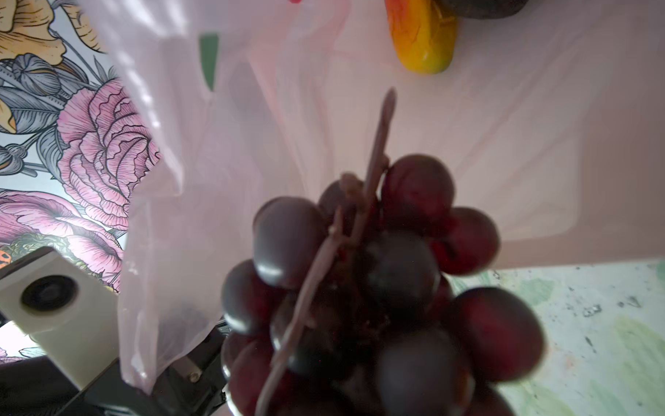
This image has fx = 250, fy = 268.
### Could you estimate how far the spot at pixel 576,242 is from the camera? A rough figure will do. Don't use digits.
sixteen centimetres

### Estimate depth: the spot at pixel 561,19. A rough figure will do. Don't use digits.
fifteen centimetres

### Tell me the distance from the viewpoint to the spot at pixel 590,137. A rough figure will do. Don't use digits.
fifteen centimetres

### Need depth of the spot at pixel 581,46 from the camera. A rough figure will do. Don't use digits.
fifteen centimetres

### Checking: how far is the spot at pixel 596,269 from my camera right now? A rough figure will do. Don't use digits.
fifteen centimetres

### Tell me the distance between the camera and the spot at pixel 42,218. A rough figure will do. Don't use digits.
forty-five centimetres

